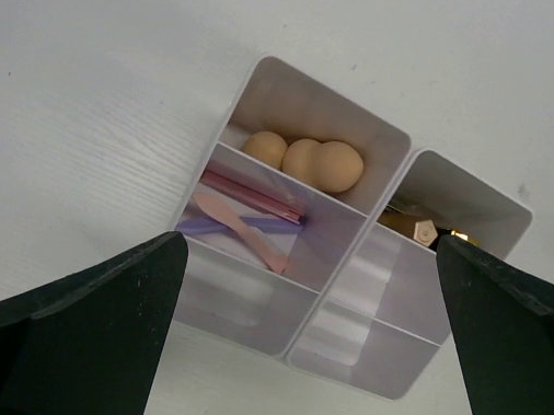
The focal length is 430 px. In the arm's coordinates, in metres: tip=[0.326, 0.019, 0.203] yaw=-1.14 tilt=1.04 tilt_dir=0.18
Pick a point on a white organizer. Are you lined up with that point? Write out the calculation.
White organizer: pixel (351, 314)
Where the gripper would land, going straight down: (224, 239)
Gap right in the image ≈ 0.106 m
Gap up in the image ≈ -0.062 m
Image right, in the arm's axes = (cos(yaw), sin(yaw)) = (cos(-1.14), sin(-1.14)) = (0.418, -0.909)
Image up, in the arm's axes = (-sin(yaw), cos(yaw)) = (0.909, 0.418)
Move = gap right * image right + gap up * image up = 0.106 * (0.418, -0.909) + (-0.062) * (0.909, 0.418) = (-0.012, -0.122) m
New position = tip + move = (0.326, 0.019) + (-0.012, -0.122) = (0.314, -0.103) m
Length of the move = sqrt((-0.012)^2 + (-0.122)^2) = 0.123 m
Lined up (within 0.02 m)? 0.123 >= 0.02, so no
